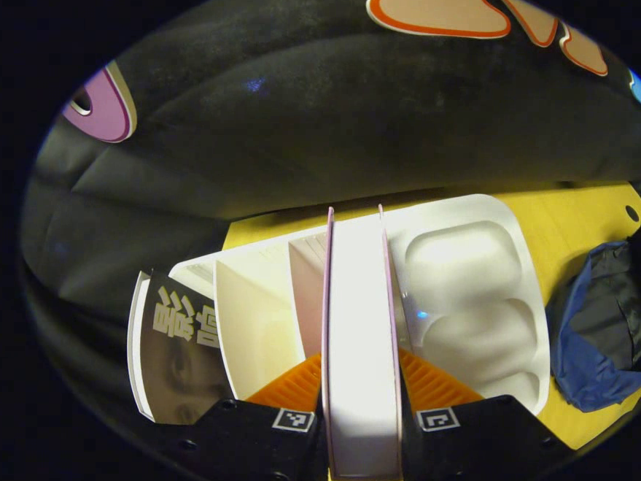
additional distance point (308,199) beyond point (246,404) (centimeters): 27.6
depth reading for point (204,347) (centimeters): 18.2
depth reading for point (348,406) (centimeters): 7.7
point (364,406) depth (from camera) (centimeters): 7.5
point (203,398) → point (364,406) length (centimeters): 16.8
